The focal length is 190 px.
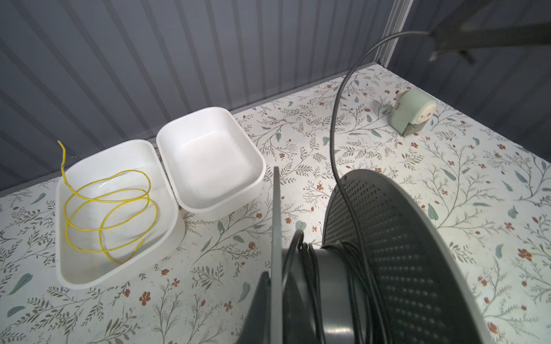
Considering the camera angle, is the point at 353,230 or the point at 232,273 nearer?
the point at 353,230

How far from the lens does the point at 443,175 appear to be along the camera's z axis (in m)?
0.41

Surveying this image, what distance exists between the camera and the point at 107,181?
1.295 feet

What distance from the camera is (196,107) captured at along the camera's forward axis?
0.53 meters

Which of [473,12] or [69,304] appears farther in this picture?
[69,304]

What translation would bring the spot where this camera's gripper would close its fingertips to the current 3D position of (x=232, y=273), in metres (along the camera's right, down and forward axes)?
(-0.070, 0.102, 0.218)

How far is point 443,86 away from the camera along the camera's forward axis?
1.972 ft

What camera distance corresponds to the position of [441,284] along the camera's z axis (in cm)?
7.5

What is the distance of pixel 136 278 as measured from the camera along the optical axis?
12.21 inches

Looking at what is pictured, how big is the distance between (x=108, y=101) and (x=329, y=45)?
605mm

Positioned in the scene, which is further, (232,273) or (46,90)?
(46,90)

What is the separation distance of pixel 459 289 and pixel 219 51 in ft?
1.78

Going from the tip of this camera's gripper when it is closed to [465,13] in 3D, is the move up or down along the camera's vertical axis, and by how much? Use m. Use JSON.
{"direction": "up", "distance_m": 0.144}

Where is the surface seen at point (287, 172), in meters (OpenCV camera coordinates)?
(0.027, 0.000, 0.425)

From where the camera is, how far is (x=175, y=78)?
1.509ft

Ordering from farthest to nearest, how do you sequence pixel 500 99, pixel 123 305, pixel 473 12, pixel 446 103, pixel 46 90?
1. pixel 446 103
2. pixel 500 99
3. pixel 46 90
4. pixel 123 305
5. pixel 473 12

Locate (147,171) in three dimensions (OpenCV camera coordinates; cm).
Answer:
(-27.5, -0.2, 41.6)

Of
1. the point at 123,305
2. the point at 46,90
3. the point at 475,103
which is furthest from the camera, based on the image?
the point at 475,103

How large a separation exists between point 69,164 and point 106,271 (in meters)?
0.33

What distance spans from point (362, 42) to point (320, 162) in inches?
19.23

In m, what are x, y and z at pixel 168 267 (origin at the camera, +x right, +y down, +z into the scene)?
(-0.177, 0.147, 0.319)

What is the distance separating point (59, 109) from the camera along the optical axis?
0.40 m

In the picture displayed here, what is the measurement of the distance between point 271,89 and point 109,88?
39.9 cm

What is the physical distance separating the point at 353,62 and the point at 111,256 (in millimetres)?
840

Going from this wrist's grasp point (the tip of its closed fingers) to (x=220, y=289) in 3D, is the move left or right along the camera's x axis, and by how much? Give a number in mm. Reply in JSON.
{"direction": "left", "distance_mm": 86}

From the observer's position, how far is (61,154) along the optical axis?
451 mm

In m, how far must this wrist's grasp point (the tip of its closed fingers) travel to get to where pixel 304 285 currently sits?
0.03
